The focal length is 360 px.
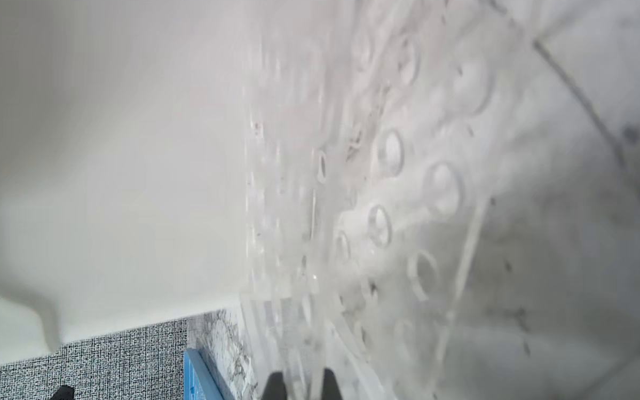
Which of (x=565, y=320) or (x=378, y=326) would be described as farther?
(x=378, y=326)

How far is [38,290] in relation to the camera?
0.365 feet

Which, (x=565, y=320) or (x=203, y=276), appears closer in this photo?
(x=565, y=320)

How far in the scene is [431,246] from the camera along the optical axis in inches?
3.88

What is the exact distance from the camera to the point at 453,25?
0.296 feet

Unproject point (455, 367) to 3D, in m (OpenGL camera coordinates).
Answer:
(0.033, -0.039, -0.092)

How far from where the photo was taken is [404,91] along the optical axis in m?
0.106

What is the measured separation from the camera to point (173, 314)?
5.55 inches

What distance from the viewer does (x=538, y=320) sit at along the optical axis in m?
0.073

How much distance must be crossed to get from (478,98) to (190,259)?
0.108m

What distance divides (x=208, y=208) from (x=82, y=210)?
0.130 ft

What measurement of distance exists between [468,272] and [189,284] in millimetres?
101

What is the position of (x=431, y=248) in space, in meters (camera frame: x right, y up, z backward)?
(0.029, -0.012, -0.099)

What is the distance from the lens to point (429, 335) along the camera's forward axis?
10.0 centimetres

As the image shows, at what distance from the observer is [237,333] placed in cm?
30.9

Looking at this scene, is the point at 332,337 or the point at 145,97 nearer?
the point at 145,97

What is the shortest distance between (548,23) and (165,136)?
102 mm
